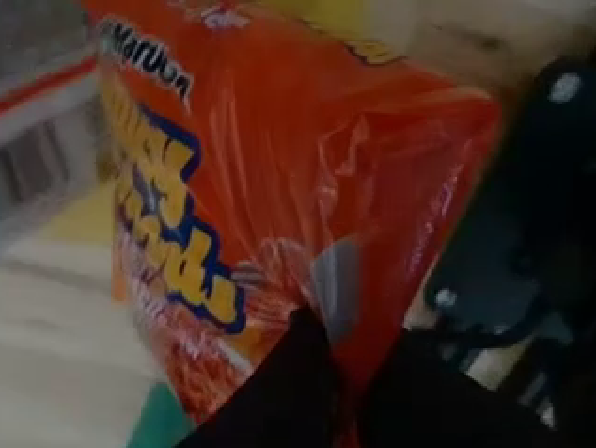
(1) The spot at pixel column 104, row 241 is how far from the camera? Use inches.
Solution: 11.7 in, roughly.
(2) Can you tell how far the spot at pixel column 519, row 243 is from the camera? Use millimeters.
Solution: Around 263 mm.
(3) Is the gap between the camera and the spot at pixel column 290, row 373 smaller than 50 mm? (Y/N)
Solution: N
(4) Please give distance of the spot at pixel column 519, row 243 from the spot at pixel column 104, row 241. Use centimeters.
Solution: Best guess: 19.4 cm.
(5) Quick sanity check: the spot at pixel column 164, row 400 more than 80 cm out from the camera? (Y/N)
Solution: N
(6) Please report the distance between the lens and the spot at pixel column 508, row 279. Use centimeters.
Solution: Around 27.3 cm.
